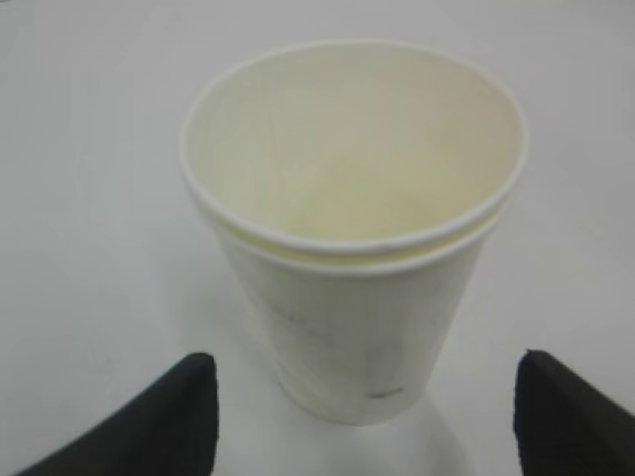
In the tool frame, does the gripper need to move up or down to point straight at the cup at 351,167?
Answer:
Up.
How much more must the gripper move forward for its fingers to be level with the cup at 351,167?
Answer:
6.0cm.
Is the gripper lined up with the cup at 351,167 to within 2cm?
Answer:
No.
